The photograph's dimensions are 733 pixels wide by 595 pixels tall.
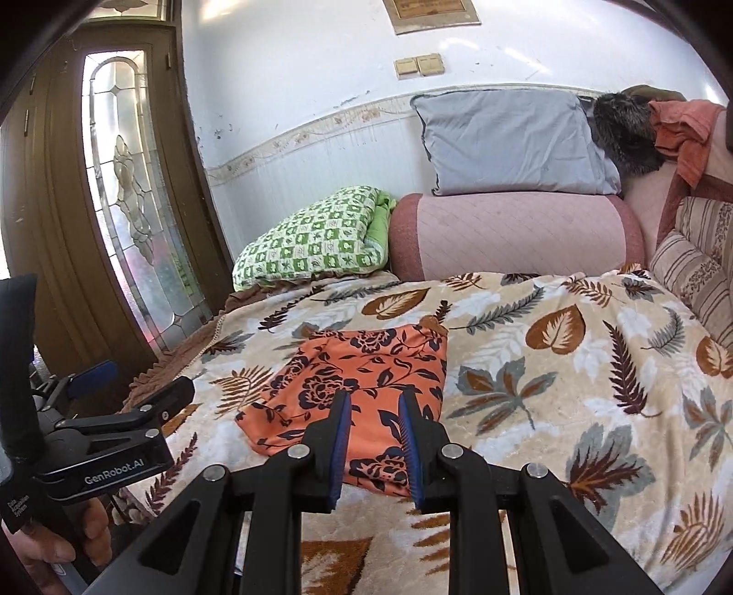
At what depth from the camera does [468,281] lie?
2.153 feet

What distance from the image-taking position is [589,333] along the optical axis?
0.39 meters

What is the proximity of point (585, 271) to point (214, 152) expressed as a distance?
1.61m

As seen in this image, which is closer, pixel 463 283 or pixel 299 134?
pixel 463 283

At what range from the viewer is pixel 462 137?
2.276 ft

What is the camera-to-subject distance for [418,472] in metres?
0.07

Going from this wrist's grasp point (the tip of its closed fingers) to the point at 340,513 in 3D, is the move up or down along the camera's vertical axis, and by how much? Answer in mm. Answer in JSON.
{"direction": "down", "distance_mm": 164}

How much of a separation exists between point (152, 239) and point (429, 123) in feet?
3.68

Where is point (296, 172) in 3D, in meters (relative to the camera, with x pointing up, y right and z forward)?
(0.632, -0.308, 1.039)

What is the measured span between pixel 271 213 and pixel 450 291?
943 mm

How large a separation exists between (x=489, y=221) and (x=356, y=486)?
0.69 m

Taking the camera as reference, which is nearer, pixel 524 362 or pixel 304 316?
pixel 524 362

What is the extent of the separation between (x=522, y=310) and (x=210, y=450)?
0.60 meters

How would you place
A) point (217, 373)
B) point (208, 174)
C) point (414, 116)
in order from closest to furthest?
point (217, 373)
point (414, 116)
point (208, 174)

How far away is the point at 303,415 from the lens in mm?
324

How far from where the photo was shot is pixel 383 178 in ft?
3.13

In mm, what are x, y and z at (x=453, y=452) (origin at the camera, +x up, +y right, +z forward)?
(-36, 23, 69)

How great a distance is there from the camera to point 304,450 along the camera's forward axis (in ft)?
0.25

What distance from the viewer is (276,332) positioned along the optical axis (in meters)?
0.64

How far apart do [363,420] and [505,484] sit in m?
0.24

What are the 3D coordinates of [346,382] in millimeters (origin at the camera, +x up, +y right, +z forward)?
(-81, -31, 364)

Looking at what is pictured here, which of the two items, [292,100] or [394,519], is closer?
[394,519]

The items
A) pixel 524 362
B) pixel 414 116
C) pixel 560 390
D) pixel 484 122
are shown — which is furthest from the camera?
pixel 414 116

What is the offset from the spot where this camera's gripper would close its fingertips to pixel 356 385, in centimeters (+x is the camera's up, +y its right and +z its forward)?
(-4.5, -1.8, 22.7)

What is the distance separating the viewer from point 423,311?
588 mm

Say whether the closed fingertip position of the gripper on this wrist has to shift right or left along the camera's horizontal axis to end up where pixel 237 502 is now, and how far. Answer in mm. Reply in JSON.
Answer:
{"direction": "left", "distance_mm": 38}

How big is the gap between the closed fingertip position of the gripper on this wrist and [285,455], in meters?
0.06
